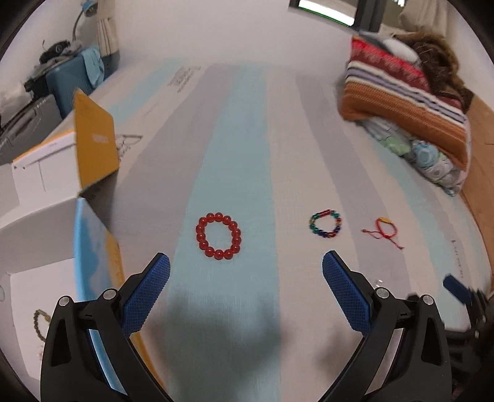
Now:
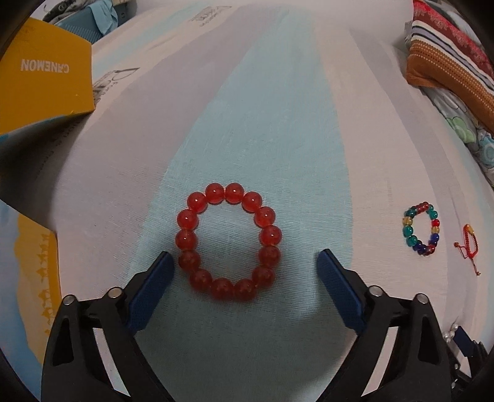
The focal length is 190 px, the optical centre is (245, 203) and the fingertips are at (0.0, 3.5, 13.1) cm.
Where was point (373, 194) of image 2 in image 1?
[289, 210]
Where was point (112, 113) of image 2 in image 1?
[136, 173]
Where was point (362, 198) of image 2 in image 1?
[284, 213]
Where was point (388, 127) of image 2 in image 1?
[310, 167]
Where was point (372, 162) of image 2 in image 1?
[291, 193]
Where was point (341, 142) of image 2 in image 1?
[272, 186]
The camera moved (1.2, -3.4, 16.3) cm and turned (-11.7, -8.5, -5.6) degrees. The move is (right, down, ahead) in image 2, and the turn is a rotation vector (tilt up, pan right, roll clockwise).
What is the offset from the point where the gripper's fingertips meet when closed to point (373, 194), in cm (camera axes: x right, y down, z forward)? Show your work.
In image 1: (289, 210)
Lens distortion: too large to triangulate
Estimated depth ≈ 14.1 cm
Right of the camera ≈ 11.4 cm
Down from the camera ≈ -0.8 cm
From the fingertips = (right, down, depth) - fingertips = (11.4, -0.8, 14.1) - (0.0, 3.5, 13.1) = (11.4, -4.3, 1.0) cm
Would closing now pinch that exact spot? no
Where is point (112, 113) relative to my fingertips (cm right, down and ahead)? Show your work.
In image 1: (136, 173)
Lens distortion: too large to triangulate
Estimated depth ≈ 17.3 cm
Right of the camera ≈ -16.4 cm
Down from the camera ≈ -11.1 cm
From the fingertips = (right, down, depth) - fingertips = (-16.4, -11.1, 17.3) - (0.0, 3.5, 13.1) = (-16.4, -14.6, 4.2) cm
Would closing now pinch that exact spot? no
